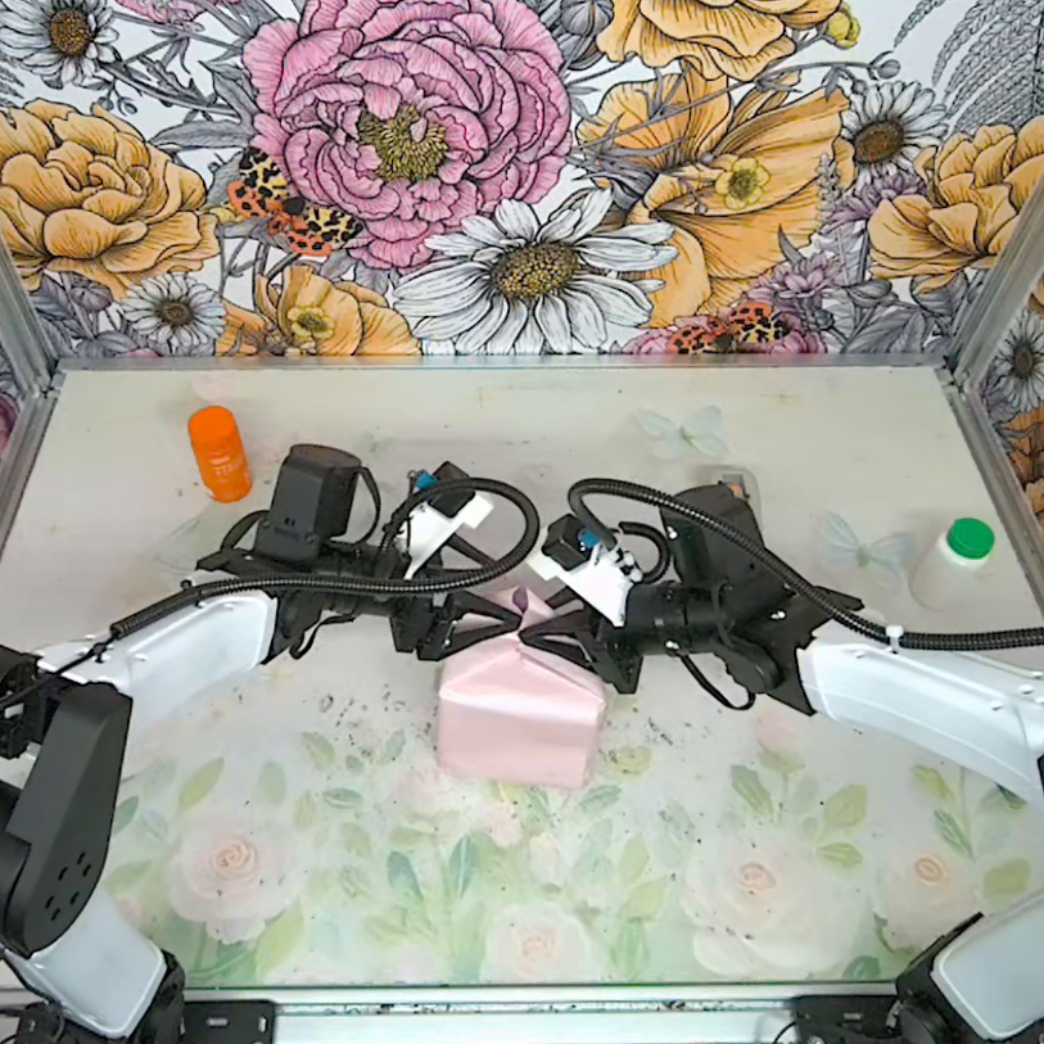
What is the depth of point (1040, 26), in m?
0.962
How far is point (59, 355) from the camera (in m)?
1.288
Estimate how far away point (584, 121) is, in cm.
103.7
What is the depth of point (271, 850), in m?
0.855
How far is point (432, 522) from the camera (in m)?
0.757
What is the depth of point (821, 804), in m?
0.882
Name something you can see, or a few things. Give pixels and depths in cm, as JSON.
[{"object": "orange tube bottle", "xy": [218, 447], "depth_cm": 105.1}]
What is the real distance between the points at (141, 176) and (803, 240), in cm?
76.5
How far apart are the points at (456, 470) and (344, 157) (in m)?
0.469
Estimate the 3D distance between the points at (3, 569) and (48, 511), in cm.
8.8
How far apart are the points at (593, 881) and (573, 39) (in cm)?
79.2
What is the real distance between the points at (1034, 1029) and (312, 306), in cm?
100.7
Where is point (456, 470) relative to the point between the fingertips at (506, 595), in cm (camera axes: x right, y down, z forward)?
-4.2, -10.8, -7.3
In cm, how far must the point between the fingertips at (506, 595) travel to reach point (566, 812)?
21.3
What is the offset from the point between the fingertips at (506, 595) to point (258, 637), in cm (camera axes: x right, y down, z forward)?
-17.3, 0.1, -18.7
